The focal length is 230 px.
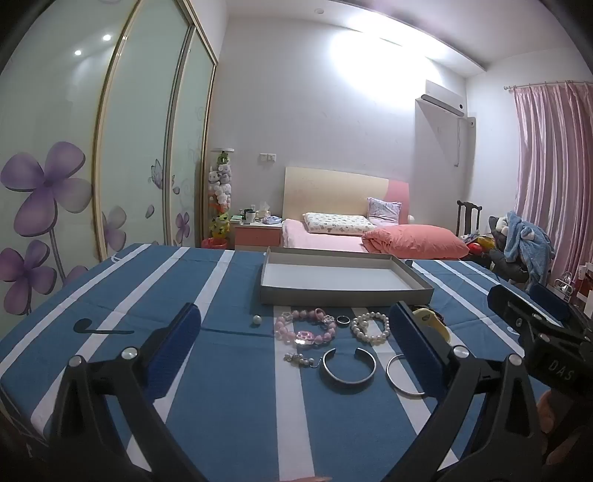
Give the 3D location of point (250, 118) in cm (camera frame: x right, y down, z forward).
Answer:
(-49.1, -132.7, 215.4)

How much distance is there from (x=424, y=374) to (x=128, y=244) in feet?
4.490

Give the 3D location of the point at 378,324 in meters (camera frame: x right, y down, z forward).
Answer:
(0.130, 0.131, 0.328)

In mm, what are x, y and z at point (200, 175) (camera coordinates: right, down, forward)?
(-1006, -696, 2174)

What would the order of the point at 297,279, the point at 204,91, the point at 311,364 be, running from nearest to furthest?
the point at 311,364 → the point at 297,279 → the point at 204,91

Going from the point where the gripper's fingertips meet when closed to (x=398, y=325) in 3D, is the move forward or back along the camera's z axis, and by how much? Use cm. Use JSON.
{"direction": "back", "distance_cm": 3.5}

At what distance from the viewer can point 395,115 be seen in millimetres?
2279

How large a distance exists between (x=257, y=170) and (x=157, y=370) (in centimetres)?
241.8

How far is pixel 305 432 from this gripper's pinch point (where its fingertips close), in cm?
14.0

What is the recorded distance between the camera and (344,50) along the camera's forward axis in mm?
1996

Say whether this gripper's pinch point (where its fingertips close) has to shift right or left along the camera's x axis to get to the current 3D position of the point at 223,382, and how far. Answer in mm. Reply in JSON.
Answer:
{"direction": "left", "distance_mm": 77}

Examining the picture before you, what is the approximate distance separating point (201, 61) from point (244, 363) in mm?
2369

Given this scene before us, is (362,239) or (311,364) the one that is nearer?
(311,364)

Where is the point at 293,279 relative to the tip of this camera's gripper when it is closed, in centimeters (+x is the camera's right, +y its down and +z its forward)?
(-0.5, 4.2, 33.2)

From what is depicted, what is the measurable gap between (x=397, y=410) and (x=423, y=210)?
9.723 feet

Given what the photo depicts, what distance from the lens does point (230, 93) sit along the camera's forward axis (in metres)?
2.045

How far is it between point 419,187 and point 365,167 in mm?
811

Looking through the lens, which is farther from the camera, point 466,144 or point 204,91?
point 466,144

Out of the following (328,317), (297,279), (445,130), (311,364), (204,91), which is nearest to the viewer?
(311,364)

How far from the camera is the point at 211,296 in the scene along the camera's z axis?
36.7 cm

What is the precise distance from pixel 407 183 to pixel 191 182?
244.1cm

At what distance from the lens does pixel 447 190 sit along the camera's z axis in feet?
8.503

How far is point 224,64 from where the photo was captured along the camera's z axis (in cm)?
192.5

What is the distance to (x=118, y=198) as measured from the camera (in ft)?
2.888

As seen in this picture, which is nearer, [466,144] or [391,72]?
[391,72]

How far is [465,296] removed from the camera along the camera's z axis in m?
0.415

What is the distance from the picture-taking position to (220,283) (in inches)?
16.37
